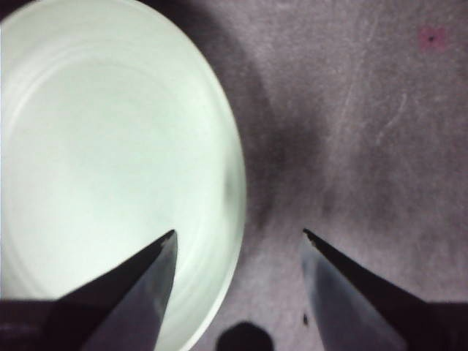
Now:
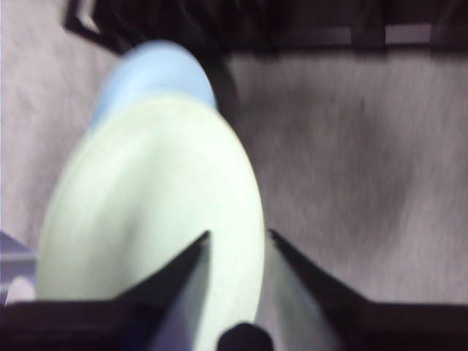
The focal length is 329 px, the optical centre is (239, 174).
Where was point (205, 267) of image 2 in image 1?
on the gripper
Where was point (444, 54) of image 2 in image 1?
out of view
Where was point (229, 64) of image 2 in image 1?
out of view
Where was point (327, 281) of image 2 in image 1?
on the gripper
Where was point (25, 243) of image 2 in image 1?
out of view
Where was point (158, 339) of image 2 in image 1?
on the gripper
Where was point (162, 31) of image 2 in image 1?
out of view
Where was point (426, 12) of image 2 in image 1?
out of view
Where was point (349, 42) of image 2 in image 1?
out of view
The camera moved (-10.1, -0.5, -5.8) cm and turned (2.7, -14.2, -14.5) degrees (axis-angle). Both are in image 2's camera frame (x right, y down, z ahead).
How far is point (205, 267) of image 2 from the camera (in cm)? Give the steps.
Match in image 1: it moves with the camera, so can't triangulate
Depth ≈ 11.3 cm
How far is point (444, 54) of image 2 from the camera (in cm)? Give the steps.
Match in image 1: out of view, so can't triangulate
Depth ≈ 23.2 cm
